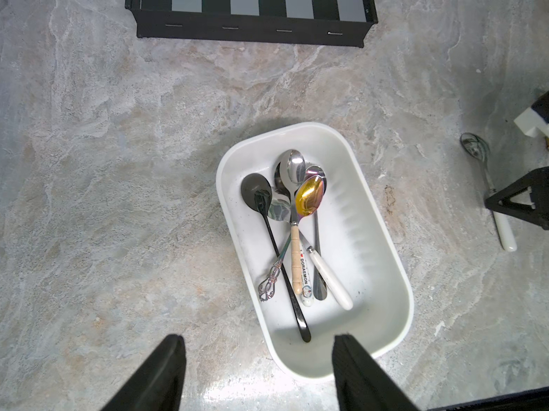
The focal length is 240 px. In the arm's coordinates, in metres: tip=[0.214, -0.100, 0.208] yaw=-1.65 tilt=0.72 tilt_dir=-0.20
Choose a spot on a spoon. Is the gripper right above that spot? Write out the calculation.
Spoon: at (255, 187)
Where the gripper would land: (243, 298)
Offset right in the picture ≈ 0.014 m
Offset up in the picture ≈ 0.130 m
Picture right, in the arm's axes = (cos(yaw), sin(yaw)) = (cos(-1.65), sin(-1.65)) = (-0.079, -0.997)
Picture up, in the arm's axes = (-sin(yaw), cos(yaw)) = (0.997, -0.079)
Move = offset right × picture right + offset up × picture up = 0.014 × (-0.079, -0.997) + 0.130 × (0.997, -0.079) = (0.129, -0.024) m
Goal = tip + move = (0.214, -0.100) + (0.129, -0.024) = (0.343, -0.124) m
Length of the move = √(0.129² + (-0.024)²) = 0.131 m
Lined up (within 0.02 m)? 0.131 ≥ 0.02, so no
